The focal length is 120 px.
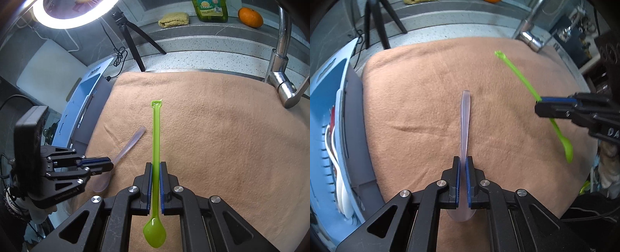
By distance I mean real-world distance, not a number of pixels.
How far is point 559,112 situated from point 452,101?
123 mm

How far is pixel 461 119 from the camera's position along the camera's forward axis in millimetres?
141

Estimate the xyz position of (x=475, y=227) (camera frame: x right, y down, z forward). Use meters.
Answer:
(0.015, 0.120, 0.107)

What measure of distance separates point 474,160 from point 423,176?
2.32 inches

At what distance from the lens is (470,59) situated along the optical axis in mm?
170

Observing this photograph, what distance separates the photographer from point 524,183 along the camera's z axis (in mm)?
132

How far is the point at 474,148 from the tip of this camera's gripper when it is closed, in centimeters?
1.9

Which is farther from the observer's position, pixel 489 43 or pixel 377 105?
pixel 489 43

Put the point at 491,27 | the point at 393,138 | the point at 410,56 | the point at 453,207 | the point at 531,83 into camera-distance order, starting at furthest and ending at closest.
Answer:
1. the point at 491,27
2. the point at 531,83
3. the point at 410,56
4. the point at 393,138
5. the point at 453,207

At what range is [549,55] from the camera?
0.752 ft

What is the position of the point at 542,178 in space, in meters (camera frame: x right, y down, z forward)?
(0.118, 0.073, 0.137)

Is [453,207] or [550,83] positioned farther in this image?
[550,83]

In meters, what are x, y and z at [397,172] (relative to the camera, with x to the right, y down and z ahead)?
(-0.073, 0.049, 0.112)

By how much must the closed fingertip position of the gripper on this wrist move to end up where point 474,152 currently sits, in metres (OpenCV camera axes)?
(0.014, -0.008, 0.003)

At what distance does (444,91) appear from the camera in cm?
14.6

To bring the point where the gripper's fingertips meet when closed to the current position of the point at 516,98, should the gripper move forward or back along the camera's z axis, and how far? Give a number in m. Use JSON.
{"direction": "forward", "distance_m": 0.033}

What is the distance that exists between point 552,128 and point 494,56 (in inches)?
6.38

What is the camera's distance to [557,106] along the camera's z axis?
0.091m

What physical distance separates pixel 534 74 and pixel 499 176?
196 mm

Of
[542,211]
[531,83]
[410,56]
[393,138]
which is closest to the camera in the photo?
[542,211]

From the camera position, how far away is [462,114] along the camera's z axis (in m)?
0.142

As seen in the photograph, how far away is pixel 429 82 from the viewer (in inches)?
5.76

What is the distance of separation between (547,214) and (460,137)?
4.49 inches

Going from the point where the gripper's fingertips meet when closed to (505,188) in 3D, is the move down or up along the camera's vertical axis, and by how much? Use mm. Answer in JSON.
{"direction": "down", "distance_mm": 39}

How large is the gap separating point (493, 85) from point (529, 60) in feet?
0.430

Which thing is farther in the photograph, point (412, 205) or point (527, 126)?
point (527, 126)

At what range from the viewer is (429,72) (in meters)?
0.150
